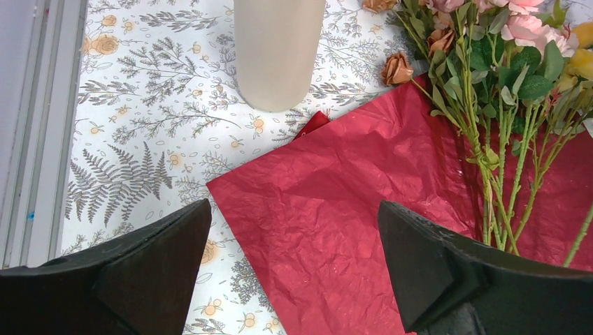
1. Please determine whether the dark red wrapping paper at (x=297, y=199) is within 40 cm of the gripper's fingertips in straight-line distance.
Yes
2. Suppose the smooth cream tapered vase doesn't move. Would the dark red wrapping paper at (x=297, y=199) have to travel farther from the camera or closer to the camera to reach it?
Closer
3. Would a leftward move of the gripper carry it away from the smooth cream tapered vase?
No
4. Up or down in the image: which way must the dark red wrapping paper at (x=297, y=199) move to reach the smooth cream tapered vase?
Up
